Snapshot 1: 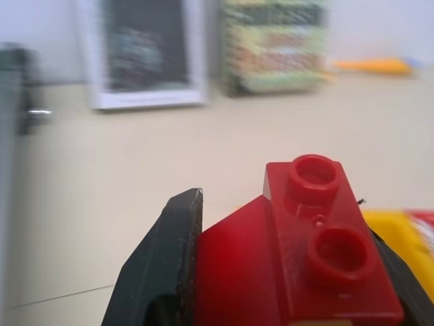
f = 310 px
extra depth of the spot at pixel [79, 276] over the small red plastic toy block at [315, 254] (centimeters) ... 18.8
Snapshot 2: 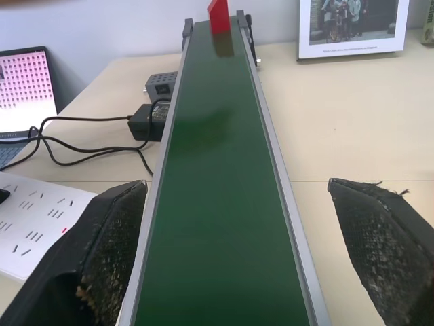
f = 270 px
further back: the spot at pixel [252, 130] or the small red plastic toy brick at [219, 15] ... small red plastic toy brick at [219, 15]
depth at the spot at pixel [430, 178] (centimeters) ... 25.0
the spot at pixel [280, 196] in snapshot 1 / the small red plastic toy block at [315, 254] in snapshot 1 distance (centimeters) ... 1.7
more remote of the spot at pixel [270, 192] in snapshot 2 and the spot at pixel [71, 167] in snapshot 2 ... spot at pixel [71, 167] in snapshot 2
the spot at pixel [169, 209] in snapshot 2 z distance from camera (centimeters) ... 18.0
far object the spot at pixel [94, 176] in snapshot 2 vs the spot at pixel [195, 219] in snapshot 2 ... spot at pixel [94, 176] in snapshot 2
